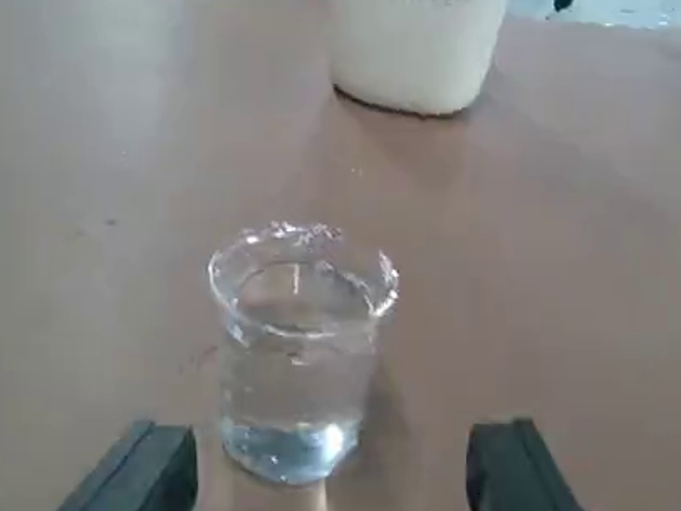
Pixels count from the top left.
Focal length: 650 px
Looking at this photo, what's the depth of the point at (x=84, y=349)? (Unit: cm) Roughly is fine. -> Maybe 26 cm.
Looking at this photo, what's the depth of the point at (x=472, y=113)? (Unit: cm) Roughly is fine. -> Maybe 51 cm.
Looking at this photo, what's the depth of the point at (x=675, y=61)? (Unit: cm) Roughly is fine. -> Maybe 71 cm.
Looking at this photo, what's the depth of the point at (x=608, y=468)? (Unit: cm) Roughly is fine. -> Maybe 24 cm.
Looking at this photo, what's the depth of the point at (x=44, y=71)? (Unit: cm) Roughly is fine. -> Maybe 47 cm.
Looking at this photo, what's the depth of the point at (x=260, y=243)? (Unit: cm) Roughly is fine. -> Maybe 22 cm.
